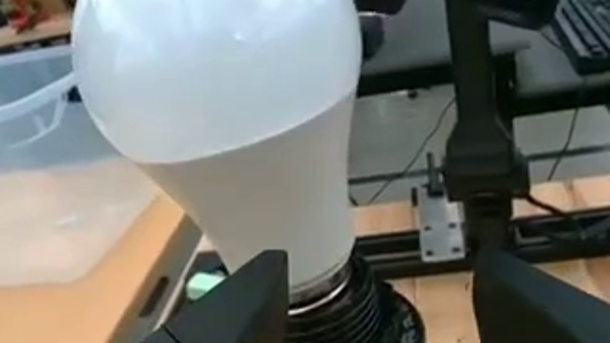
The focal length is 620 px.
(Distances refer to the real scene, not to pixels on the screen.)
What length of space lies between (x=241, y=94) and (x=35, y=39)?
2.421 metres

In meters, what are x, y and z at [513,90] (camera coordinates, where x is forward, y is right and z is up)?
(1.065, 0.365, 0.142)

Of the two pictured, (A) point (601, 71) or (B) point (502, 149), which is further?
(A) point (601, 71)

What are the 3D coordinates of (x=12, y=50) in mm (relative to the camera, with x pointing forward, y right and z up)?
(2398, -1114, 462)

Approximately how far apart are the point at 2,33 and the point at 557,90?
81.20 inches

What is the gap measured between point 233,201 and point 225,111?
0.079 feet

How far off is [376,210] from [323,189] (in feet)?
2.521

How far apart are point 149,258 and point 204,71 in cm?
75.3

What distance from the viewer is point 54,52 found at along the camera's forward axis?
3.138ft

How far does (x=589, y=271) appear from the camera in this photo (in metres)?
0.666

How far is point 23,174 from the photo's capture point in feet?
2.481

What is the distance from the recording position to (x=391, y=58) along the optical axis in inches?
43.78

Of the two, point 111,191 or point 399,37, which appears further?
point 399,37

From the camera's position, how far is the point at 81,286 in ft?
2.642

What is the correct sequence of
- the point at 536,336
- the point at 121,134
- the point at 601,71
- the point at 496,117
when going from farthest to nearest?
1. the point at 601,71
2. the point at 496,117
3. the point at 121,134
4. the point at 536,336

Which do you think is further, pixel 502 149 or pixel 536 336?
pixel 502 149

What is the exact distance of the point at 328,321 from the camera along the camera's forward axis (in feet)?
0.520

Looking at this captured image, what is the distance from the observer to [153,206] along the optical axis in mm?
969

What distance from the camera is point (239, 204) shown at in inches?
5.39

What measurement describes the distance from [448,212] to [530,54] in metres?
0.568

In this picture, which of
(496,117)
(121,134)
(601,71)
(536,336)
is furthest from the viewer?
(601,71)

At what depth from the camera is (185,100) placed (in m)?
0.118

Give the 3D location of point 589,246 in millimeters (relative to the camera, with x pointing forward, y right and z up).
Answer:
(684, 322, -85)
